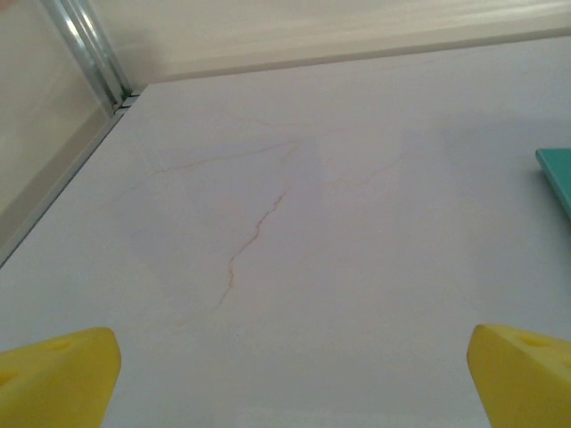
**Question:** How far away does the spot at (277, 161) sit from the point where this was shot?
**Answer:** From where the picture was taken, the spot at (277, 161) is about 12 inches away.

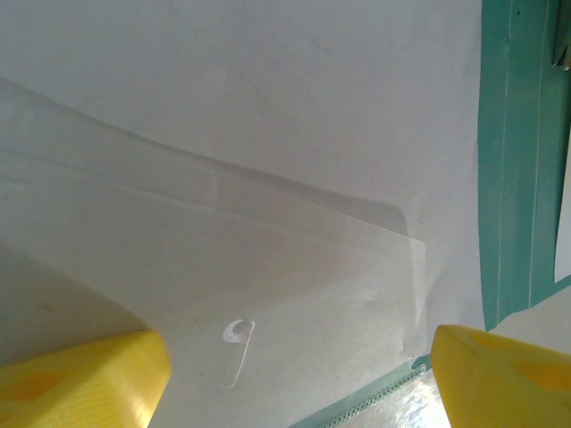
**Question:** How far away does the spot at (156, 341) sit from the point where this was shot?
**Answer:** From where the picture was taken, the spot at (156, 341) is about 3 inches away.

